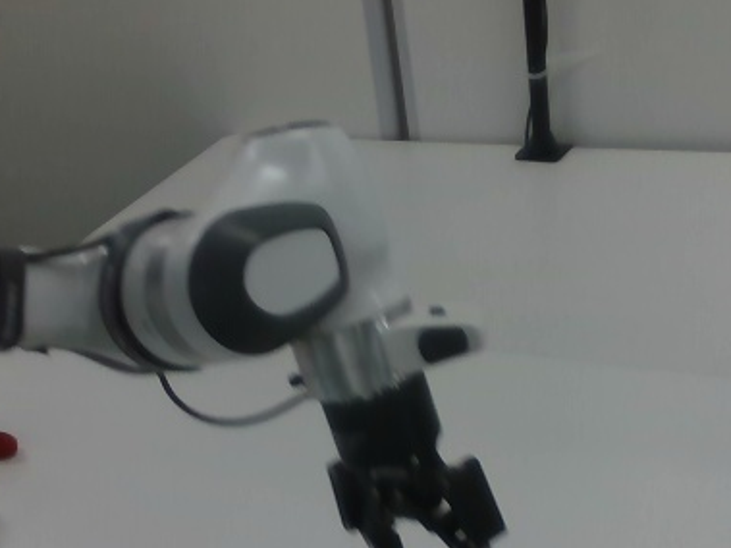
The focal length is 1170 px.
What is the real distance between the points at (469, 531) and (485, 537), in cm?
1.2
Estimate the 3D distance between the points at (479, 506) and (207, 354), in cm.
20.7
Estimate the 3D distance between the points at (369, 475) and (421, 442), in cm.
6.4
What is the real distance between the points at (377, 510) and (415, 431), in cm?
8.1
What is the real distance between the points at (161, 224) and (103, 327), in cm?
8.1
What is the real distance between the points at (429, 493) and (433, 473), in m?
0.014
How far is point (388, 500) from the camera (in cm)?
82.5
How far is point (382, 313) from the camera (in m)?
0.753
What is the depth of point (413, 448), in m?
0.780
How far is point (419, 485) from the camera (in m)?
0.790
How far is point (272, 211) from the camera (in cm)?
68.9
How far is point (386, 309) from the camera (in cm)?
75.5
